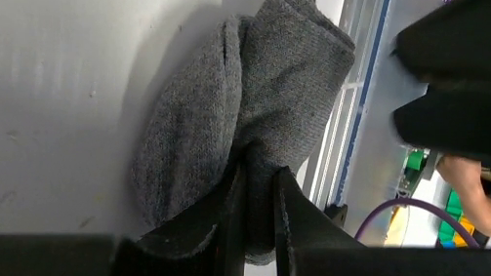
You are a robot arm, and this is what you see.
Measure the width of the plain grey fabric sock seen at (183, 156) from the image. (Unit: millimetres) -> Around 25 millimetres.
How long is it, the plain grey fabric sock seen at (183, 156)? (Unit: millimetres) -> Around 73 millimetres.
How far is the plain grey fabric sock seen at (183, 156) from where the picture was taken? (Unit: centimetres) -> Around 11.6 centimetres.
